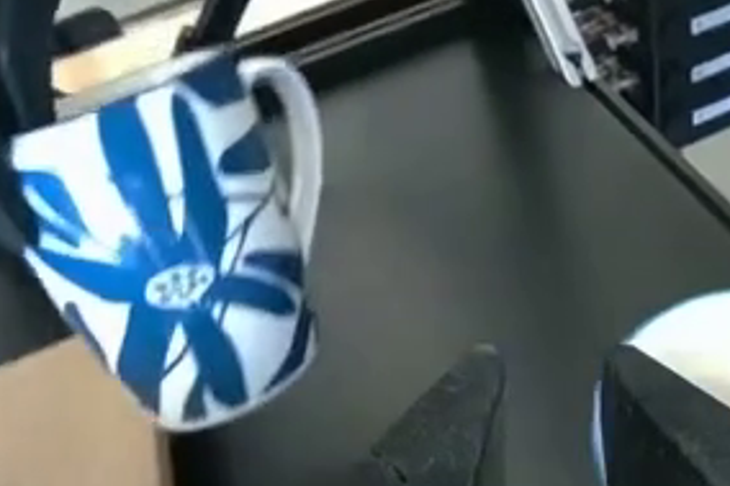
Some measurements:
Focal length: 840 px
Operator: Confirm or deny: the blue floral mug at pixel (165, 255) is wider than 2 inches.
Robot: yes
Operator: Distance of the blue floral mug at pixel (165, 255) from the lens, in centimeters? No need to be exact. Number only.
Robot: 24
